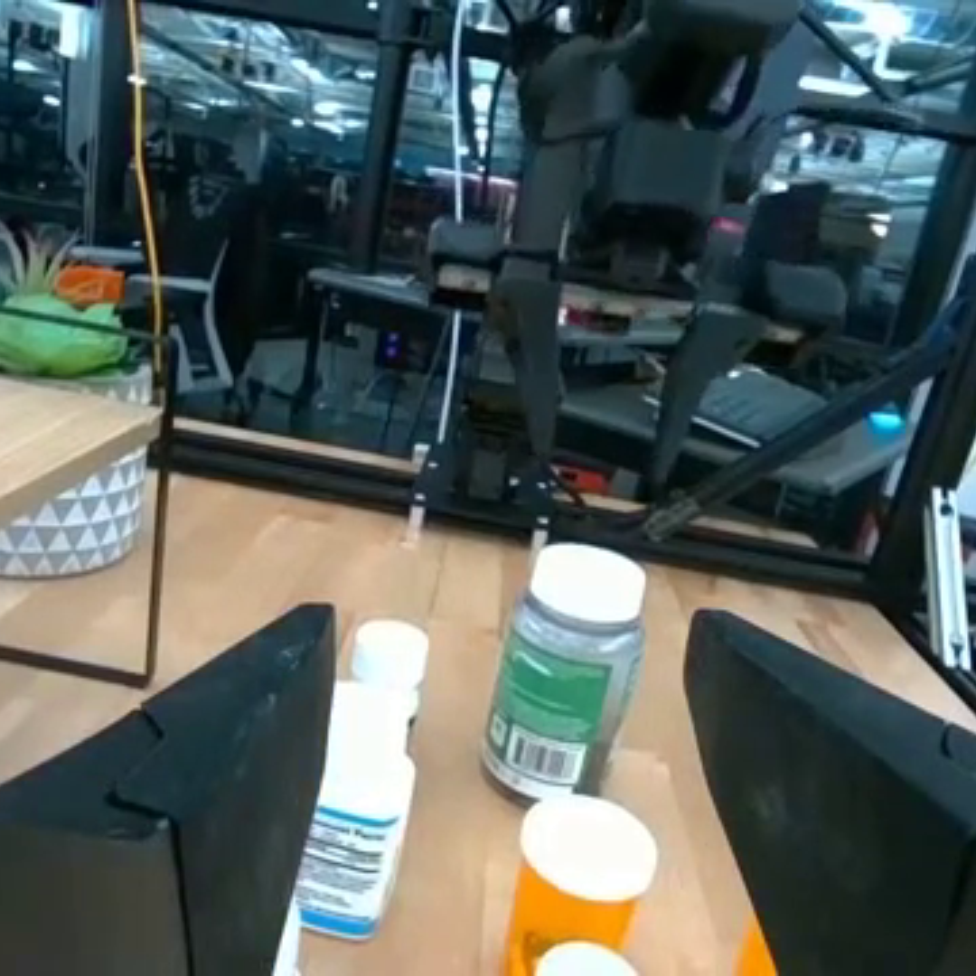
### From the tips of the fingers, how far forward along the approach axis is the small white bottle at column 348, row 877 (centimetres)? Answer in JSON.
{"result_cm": 15}

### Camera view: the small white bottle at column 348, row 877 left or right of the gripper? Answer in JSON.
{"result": "left"}

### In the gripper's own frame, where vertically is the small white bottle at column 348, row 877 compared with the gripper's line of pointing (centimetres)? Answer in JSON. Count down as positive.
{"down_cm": 18}

